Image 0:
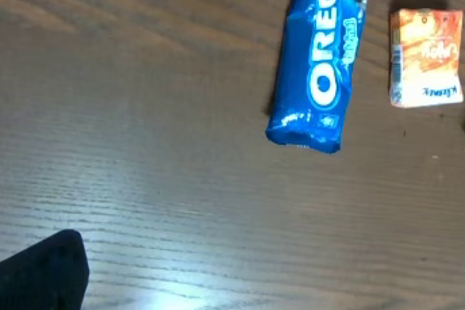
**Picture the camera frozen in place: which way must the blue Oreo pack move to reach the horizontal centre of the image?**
Left.

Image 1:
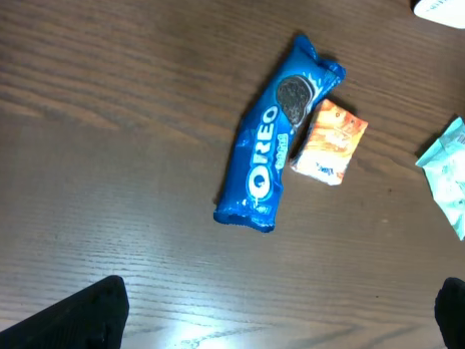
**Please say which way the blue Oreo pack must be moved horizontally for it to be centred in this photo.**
Left.

